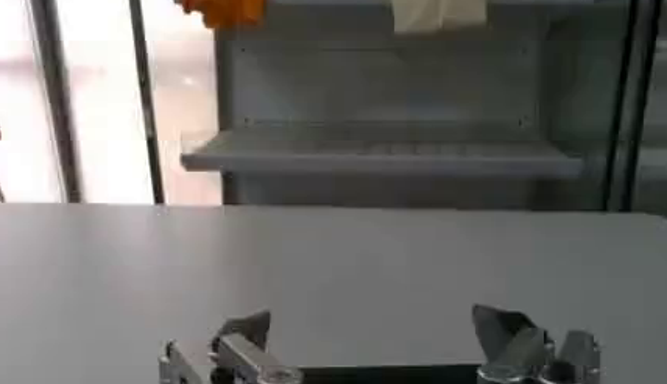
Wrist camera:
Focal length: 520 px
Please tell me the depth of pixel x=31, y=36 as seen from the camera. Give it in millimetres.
1848 mm.
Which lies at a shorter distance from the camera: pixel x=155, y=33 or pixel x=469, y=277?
Pixel x=469, y=277.
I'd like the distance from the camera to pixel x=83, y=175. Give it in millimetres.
1970 mm.
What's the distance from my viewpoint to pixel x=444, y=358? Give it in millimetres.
335 mm.
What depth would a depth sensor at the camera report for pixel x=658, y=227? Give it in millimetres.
554 mm.
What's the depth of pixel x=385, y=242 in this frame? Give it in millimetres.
525 mm.
